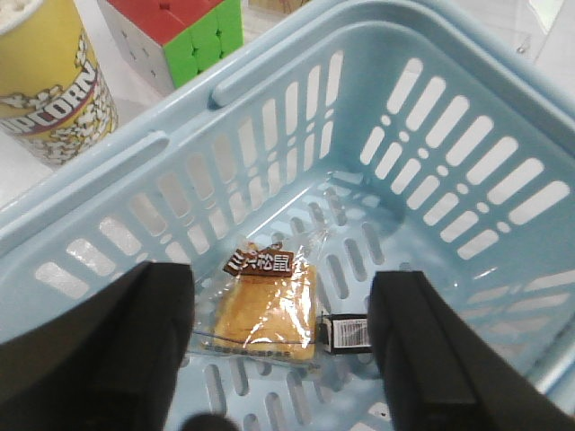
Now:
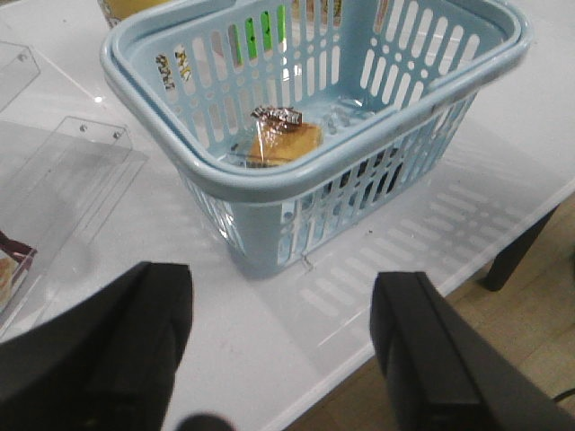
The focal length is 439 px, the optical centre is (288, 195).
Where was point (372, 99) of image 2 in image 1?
[376, 179]
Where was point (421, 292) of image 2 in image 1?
on the gripper
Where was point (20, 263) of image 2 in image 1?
out of view
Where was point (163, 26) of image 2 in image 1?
[38, 228]
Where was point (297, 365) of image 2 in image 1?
out of view
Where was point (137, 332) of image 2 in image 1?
on the gripper
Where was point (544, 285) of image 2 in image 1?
hidden
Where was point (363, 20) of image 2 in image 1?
[370, 94]
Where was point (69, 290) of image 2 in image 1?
out of view
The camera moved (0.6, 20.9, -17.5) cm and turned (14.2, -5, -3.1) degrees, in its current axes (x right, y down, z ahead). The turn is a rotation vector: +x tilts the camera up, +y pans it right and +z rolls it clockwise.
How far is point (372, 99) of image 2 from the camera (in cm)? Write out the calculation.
Same point in image 1: (376, 179)
Lens distortion: small
Without the rotation = (376, 179) rotated by (-14.2, 5, 3.1) degrees = (417, 296)
Shift in y = 296 - 99 = 197 px
Pixels from centre = 296 - 195 = 101 px
Depth = (focal length × move down - pixels from centre × move ahead) / shift = (439 × 20.9 - 101 × (-17.5)) / 197 = (9175.1 - (-1767.5)) / 197 = 10942.6 / 197 = 55.5 cm
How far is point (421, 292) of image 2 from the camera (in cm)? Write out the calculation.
Same point in image 1: it moves with the camera, so can't triangulate
Depth ≈ 10.2 cm
